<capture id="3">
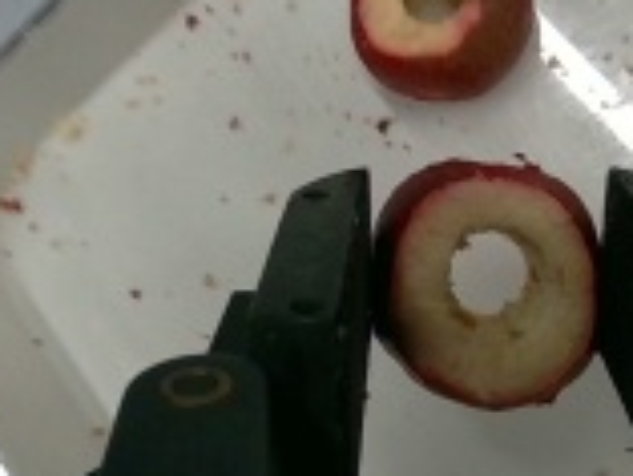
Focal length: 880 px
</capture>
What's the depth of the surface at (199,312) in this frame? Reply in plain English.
As far as I can tell, the surface at (199,312) is 16.0cm from the camera.
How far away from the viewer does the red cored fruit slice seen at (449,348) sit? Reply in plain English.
The red cored fruit slice seen at (449,348) sits 8.6cm from the camera.
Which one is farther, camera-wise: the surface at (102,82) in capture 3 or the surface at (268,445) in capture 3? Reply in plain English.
Of the surface at (102,82) in capture 3 and the surface at (268,445) in capture 3, the camera is farther from the surface at (102,82) in capture 3.
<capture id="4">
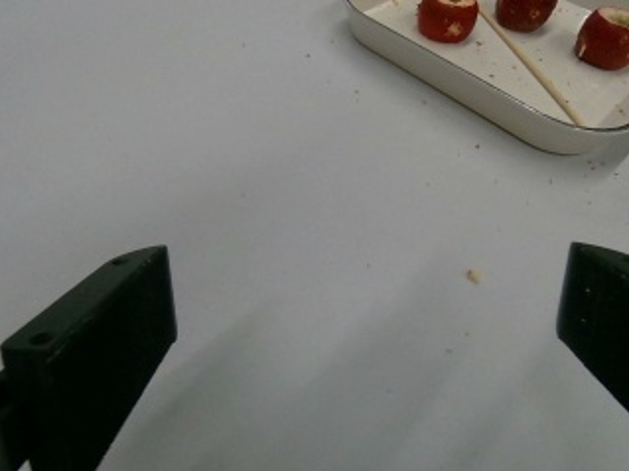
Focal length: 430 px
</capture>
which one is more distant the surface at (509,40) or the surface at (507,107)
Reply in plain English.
Of the pair the surface at (509,40) and the surface at (507,107), the one farther out is the surface at (509,40).
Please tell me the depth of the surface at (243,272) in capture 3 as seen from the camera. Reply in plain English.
As far as I can tell, the surface at (243,272) in capture 3 is 15.7cm from the camera.
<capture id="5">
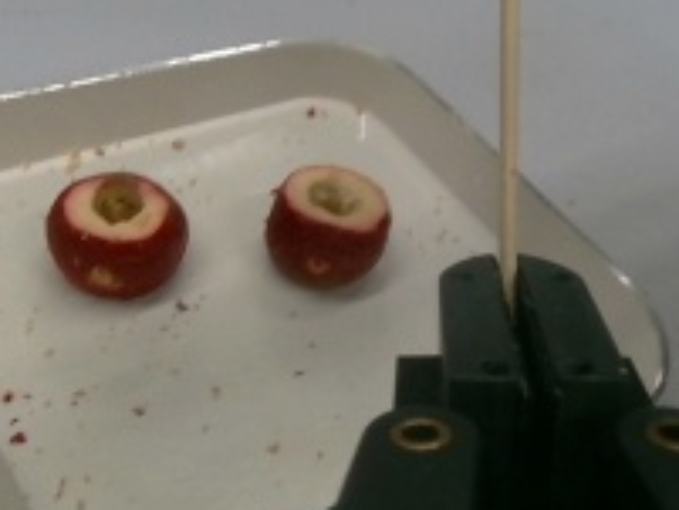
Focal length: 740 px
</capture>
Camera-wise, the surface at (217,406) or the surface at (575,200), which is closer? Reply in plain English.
When the surface at (217,406) and the surface at (575,200) are compared by distance to the camera, the closer is the surface at (217,406).
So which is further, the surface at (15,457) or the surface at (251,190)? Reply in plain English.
As for the surface at (15,457) and the surface at (251,190), the farther away is the surface at (251,190).
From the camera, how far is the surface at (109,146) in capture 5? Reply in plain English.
In camera coordinates, the surface at (109,146) in capture 5 has a depth of 20.8cm.
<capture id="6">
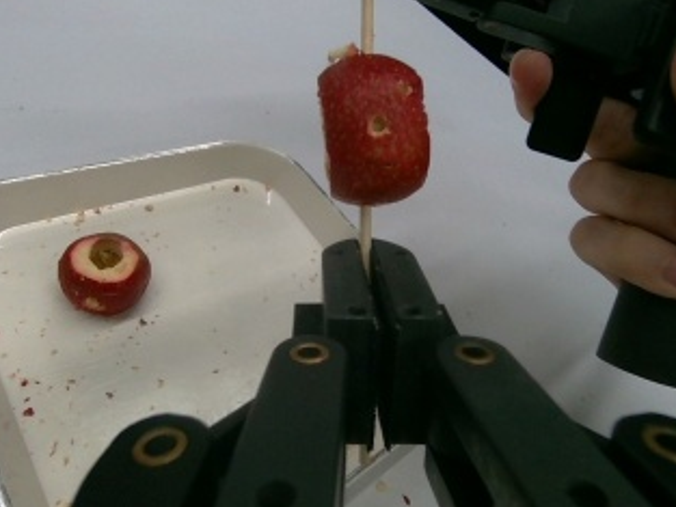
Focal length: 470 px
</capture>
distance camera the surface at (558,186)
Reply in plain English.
The range from the camera to the surface at (558,186) is 35.7cm.
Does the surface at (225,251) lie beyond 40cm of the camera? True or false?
false
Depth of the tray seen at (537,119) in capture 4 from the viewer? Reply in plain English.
In camera coordinates, the tray seen at (537,119) in capture 4 has a depth of 16.3cm.
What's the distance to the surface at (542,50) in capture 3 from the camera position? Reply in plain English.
Along the camera's viewing axis, the surface at (542,50) in capture 3 is 14.3cm out.
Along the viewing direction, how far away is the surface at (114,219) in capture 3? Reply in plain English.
The depth at the surface at (114,219) in capture 3 is 16.8cm.
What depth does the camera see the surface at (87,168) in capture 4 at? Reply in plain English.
The estimated depth of the surface at (87,168) in capture 4 from the camera is 15.8cm.
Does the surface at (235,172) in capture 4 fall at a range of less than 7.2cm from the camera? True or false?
false
